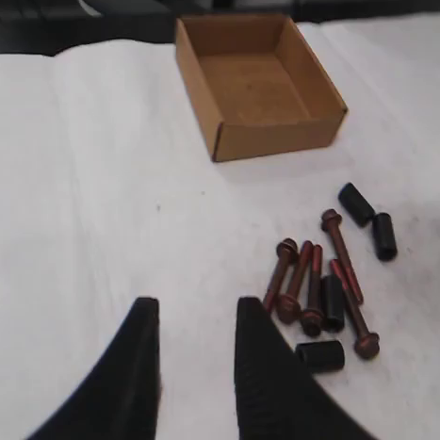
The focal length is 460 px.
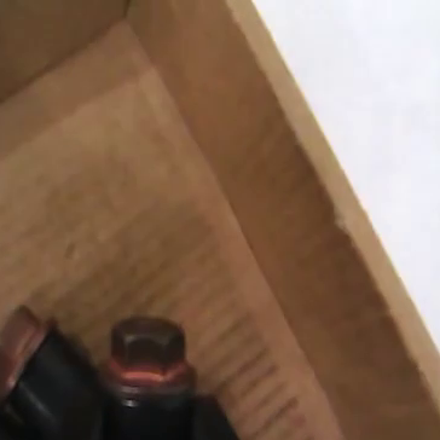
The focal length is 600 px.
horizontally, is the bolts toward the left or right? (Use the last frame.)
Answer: left
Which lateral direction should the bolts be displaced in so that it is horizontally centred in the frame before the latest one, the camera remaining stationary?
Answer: left
